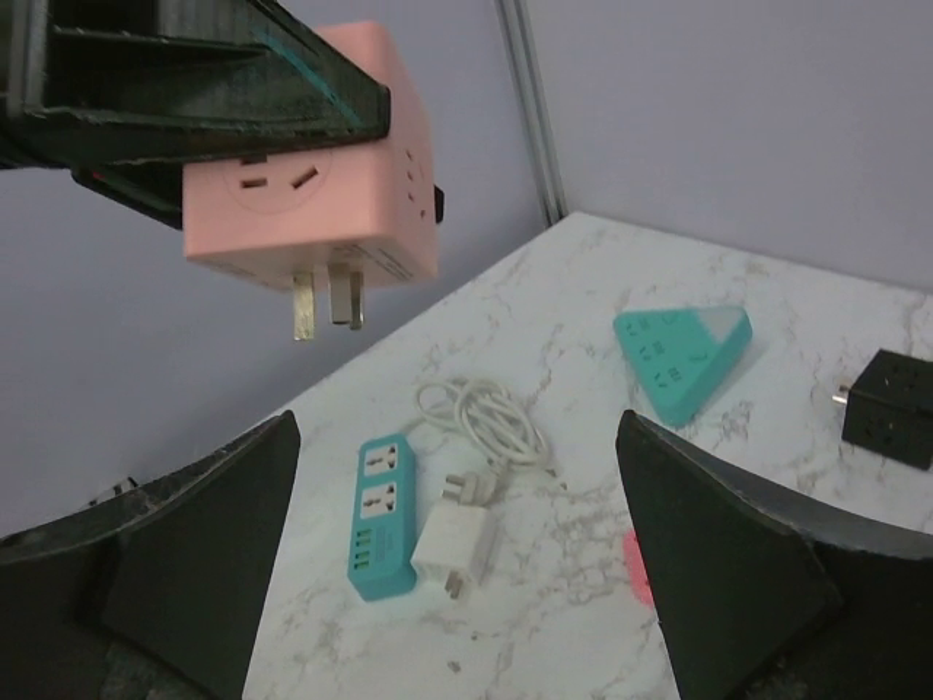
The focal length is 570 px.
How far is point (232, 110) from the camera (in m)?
0.139
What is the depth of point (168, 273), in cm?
64.6
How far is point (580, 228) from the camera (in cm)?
86.0
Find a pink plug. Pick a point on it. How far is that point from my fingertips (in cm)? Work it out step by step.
Where the fingertips would meet: pixel (456, 431), depth ≈ 14.9 cm
Pink plug: pixel (289, 222), depth ≈ 14.3 cm
Forward = object depth − fingertip depth = 14.3 − 14.9 = -0.6 cm
Right of the fingertips ≈ -4.2 cm
Down from the fingertips ≈ -5.3 cm
Straight-line distance = √(forward² + right² + down²) = √((-0.6)² + (-4.2)² + (-5.3)²) = 6.8 cm
